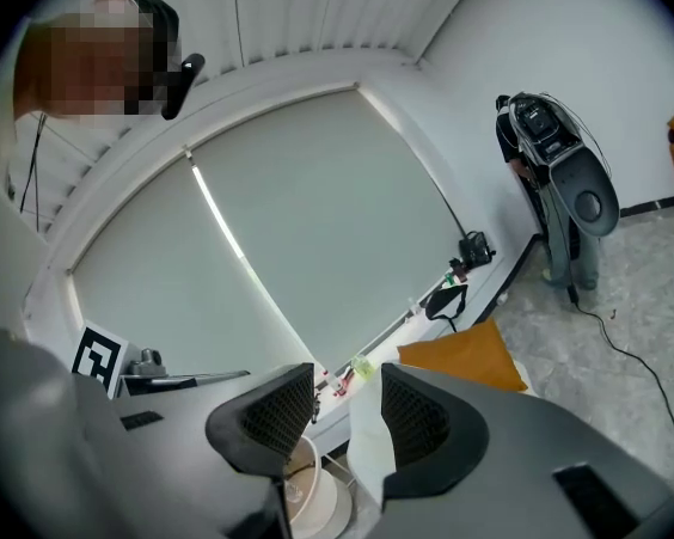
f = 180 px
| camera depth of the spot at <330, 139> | 50.0 inches |
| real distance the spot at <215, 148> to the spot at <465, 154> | 84.2 inches |
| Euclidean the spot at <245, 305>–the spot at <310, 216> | 28.2 inches |
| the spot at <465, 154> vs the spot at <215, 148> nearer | The spot at <215, 148> |
